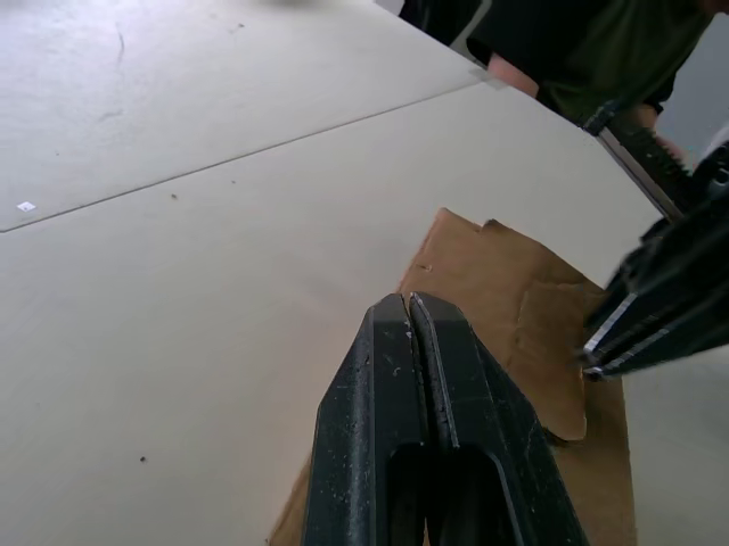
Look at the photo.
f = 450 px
How far does the camera sit from pixel <643, 175>? (Unit: m)

0.147 metres

Farther one, pixel <424, 259> or pixel <500, 395>?

pixel <424, 259>

What is the distance between the camera and pixel <34, 205>? (Unit: m)

0.178 metres

Distance of pixel <17, 164> from the lens? (Unit: m)

0.189 metres

